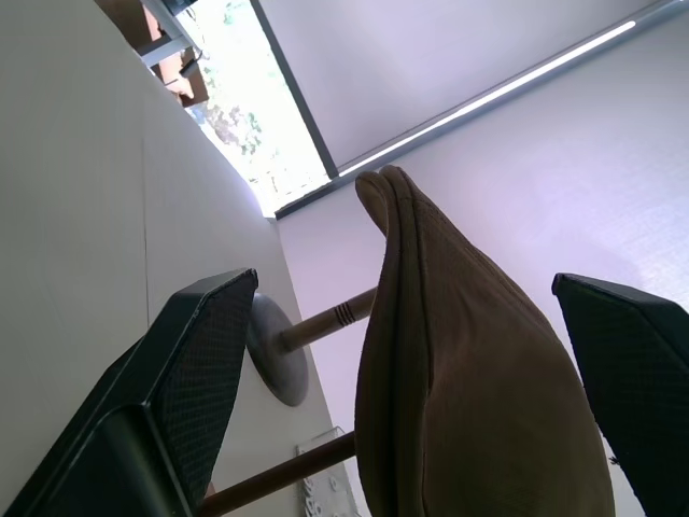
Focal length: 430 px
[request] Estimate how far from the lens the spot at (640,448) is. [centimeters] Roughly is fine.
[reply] 7 cm
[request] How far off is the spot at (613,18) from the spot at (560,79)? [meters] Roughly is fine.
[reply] 0.19 m
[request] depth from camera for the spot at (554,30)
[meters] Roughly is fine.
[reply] 1.02 m
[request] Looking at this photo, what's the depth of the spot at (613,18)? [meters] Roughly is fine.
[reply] 1.01 m
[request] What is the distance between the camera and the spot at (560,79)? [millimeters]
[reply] 1011 mm
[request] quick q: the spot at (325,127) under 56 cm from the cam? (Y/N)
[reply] N
